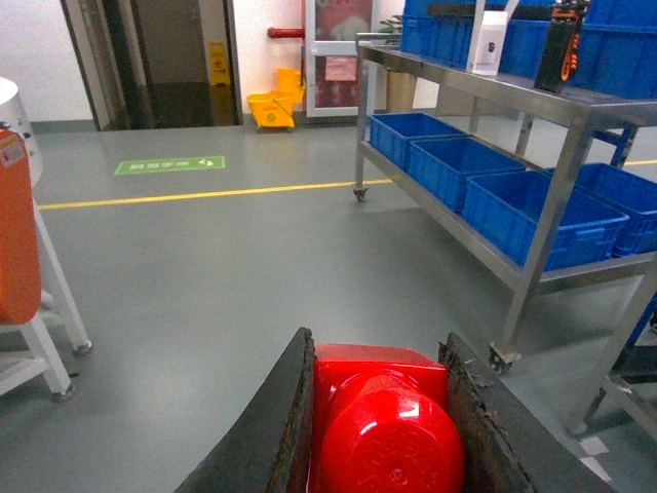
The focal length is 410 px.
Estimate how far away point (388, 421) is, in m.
0.068
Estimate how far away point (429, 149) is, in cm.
196.9
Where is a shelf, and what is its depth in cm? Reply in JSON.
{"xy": [482, 88], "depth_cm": 130.6}
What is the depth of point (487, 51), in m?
1.429
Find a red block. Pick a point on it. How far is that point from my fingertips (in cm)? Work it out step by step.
Where the fingertips would meet: pixel (371, 349), depth ≈ 10.1 cm
Red block: pixel (382, 417), depth ≈ 6.9 cm
Forward = object depth − fingertip depth = 6.9 − 10.1 = -3.2 cm
Right of the fingertips ≈ -0.1 cm
Down from the fingertips ≈ 0.4 cm
Total distance = √(forward² + right² + down²) = √((-3.2)² + (-0.1)² + 0.4²) = 3.2 cm
